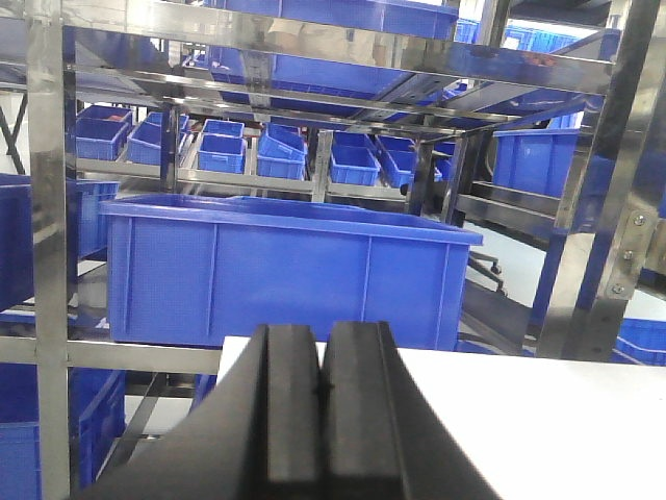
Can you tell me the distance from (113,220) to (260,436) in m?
0.587

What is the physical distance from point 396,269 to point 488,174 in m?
0.776

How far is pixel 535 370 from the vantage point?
58.8 centimetres

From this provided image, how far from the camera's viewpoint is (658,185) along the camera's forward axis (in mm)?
683

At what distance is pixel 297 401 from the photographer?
0.090 m

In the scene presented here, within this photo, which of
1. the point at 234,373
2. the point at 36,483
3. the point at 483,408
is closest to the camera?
the point at 234,373

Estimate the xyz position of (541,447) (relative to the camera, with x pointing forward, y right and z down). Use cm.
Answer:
(46.0, 19.7, 19.4)

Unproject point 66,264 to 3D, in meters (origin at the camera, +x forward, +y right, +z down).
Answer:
(0.617, -0.300, 0.043)

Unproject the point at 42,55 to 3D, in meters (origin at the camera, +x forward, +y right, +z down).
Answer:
(0.554, -0.294, -0.183)

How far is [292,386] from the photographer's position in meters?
0.094

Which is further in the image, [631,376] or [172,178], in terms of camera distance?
[172,178]

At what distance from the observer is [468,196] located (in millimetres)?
1258

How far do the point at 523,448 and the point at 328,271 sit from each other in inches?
11.26

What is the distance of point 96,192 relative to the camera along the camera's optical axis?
1.164 meters

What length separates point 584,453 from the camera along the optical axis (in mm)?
459

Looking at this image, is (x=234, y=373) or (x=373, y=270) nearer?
(x=234, y=373)

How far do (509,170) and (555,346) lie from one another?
2.307ft

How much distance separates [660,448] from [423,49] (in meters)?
0.461

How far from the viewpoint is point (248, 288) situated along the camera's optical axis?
0.634 meters

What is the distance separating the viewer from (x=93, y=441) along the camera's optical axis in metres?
0.886

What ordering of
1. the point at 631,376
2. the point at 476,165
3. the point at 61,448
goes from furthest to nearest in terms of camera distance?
the point at 476,165
the point at 61,448
the point at 631,376

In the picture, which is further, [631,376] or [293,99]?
[293,99]

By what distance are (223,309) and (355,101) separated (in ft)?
1.573
